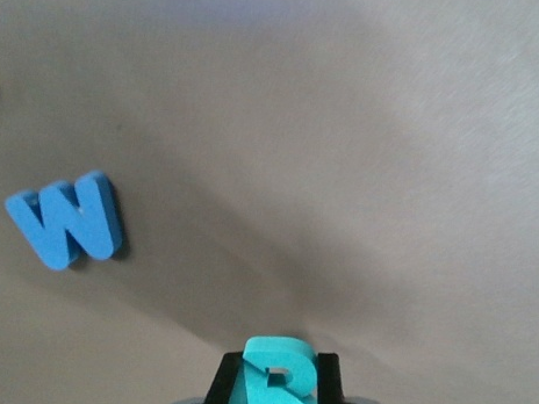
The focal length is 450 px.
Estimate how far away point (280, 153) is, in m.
0.157
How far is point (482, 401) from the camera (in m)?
0.182
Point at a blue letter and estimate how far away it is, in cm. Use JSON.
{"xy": [58, 221], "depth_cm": 16.5}
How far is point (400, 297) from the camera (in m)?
0.171
